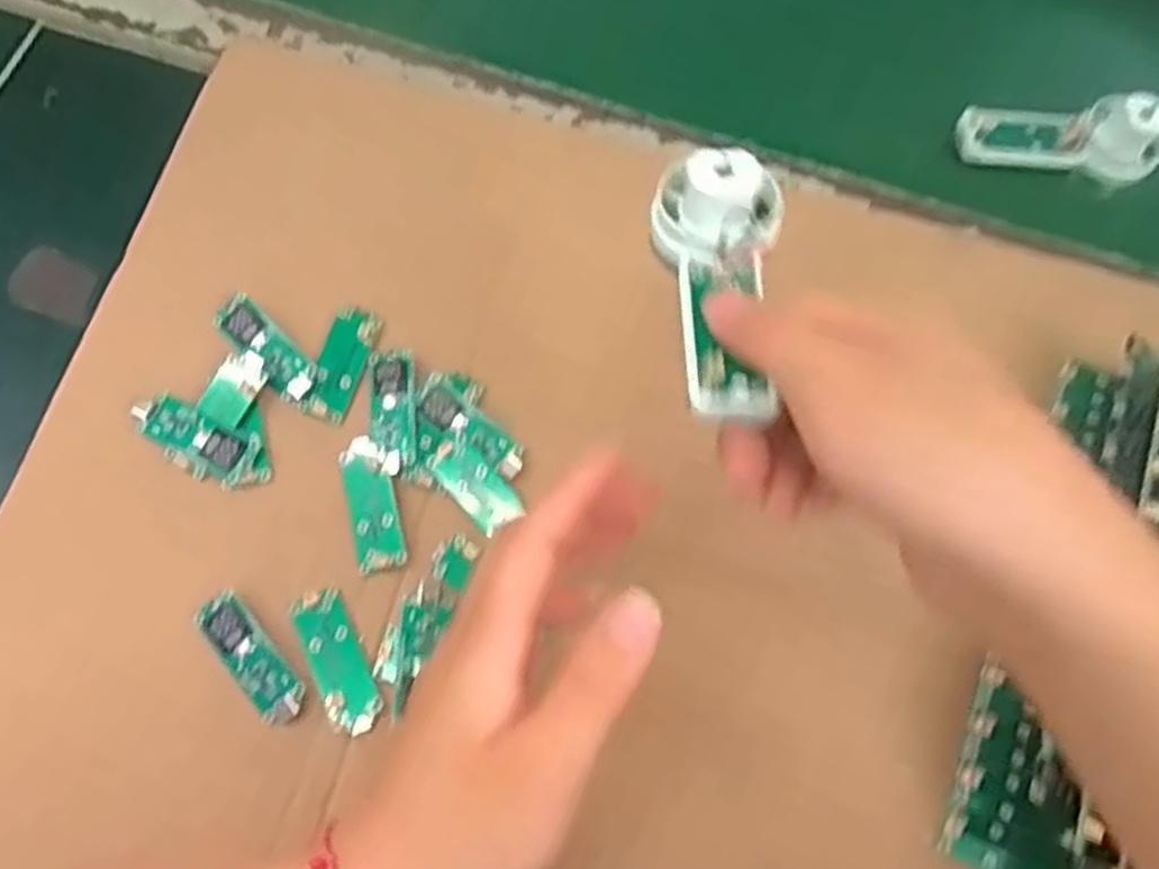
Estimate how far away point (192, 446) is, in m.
0.346
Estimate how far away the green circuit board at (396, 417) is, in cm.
35.8
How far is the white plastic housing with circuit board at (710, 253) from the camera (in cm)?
26.9
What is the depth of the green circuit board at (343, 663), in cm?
32.4
